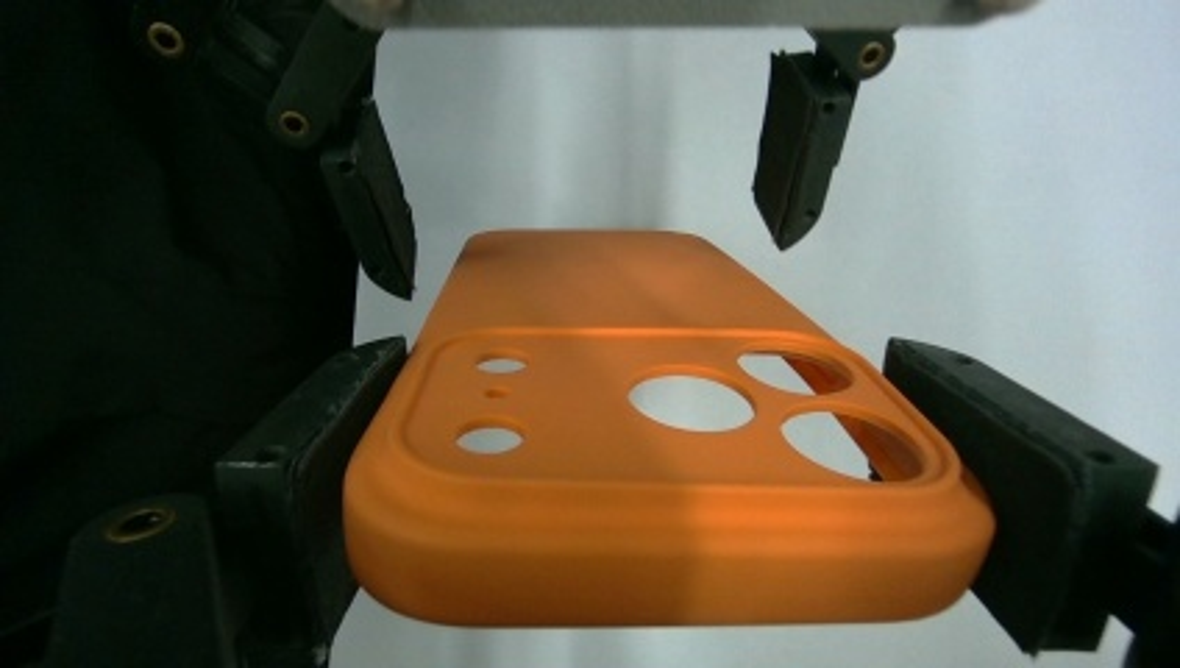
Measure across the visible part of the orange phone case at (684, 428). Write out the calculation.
Actual size ~ 6.7 cm
Endpoints: (368, 428), (933, 428)
Size in pixels = 933 - 368 = 565 px
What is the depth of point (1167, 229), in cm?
24.5
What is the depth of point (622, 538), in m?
0.056
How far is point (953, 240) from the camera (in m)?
0.239
